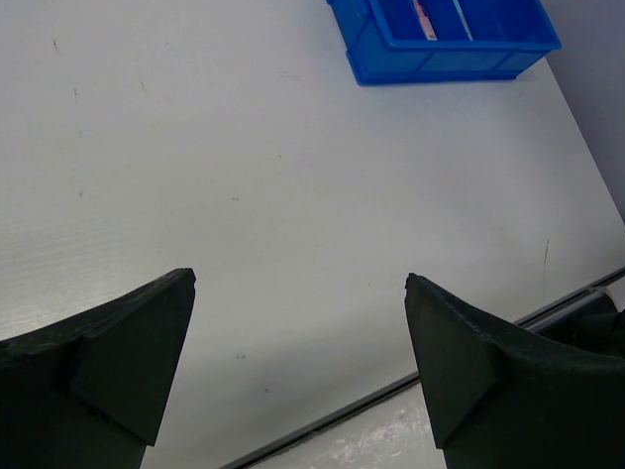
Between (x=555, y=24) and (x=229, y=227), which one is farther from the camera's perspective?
(x=555, y=24)

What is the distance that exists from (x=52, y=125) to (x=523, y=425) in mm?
428

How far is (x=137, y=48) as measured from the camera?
1.365 ft

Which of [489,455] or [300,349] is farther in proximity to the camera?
[300,349]

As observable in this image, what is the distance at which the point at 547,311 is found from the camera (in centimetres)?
54.1

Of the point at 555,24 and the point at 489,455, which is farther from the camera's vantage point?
the point at 555,24

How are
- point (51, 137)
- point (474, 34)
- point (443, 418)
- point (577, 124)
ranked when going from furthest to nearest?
point (577, 124), point (474, 34), point (51, 137), point (443, 418)

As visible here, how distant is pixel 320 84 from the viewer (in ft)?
1.641

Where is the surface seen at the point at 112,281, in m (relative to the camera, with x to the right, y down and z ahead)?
(-0.178, 0.041, 0.344)

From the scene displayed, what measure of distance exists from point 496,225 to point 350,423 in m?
0.346

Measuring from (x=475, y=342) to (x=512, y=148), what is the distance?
24.64 inches

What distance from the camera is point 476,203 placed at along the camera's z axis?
1.800 feet

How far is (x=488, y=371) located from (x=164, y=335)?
3.66 inches

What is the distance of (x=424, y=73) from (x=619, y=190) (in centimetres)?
45.6

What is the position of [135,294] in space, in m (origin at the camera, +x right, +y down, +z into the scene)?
(-0.051, 0.018, 0.112)

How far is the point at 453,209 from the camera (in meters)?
0.528

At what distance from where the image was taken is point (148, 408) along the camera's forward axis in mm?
110

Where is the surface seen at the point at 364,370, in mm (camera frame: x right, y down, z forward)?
(56, 145, 413)

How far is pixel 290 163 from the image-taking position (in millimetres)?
450

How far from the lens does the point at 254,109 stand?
45.1 centimetres

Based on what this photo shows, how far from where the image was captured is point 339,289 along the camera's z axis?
16.85 inches

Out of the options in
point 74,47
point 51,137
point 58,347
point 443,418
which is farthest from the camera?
point 74,47

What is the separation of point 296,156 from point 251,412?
0.277 m
